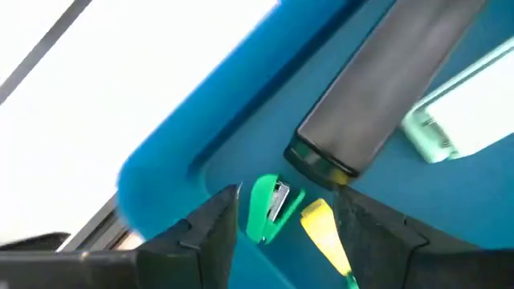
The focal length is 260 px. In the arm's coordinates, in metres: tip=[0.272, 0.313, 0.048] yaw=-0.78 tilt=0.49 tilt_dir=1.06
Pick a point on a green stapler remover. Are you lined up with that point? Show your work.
Green stapler remover: pixel (269, 210)
Spot straight below the gripper: (286, 190)
Gap right in the picture ≈ -0.009 m
Gap up in the picture ≈ -0.011 m
Picture right, in the arm's axes = (cos(yaw), sin(yaw)) = (cos(-0.78), sin(-0.78)) = (0.711, -0.703)
Picture up, in the arm's axes = (-sin(yaw), cos(yaw)) = (0.703, 0.711)
Move = gap right × picture right + gap up × picture up = -0.009 × (0.711, -0.703) + (-0.011) × (0.703, 0.711) = (-0.014, -0.001) m
Goal = tip + move = (0.272, 0.313) + (-0.014, -0.001) = (0.258, 0.312) m
Length of the move = √((-0.014)² + (-0.001)²) = 0.014 m
Lined up (within 0.02 m)? 0.014 < 0.02, so yes
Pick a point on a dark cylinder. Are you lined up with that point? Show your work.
Dark cylinder: pixel (377, 95)
Spot straight below the gripper: (286, 190)
Gap right in the picture ≈ 0.034 m
Gap up in the picture ≈ 0.034 m
Picture right, in the arm's axes = (cos(yaw), sin(yaw)) = (cos(-0.78), sin(-0.78)) = (0.711, -0.703)
Picture up, in the arm's axes = (-sin(yaw), cos(yaw)) = (0.703, 0.711)
Move = gap right × picture right + gap up × picture up = 0.034 × (0.711, -0.703) + 0.034 × (0.703, 0.711) = (0.048, 0.000) m
Goal = tip + move = (0.272, 0.313) + (0.048, 0.000) = (0.320, 0.313) m
Length of the move = √(0.048² + 0.000²) = 0.048 m
Lined up (within 0.02 m)? 0.048 ≥ 0.02, so no
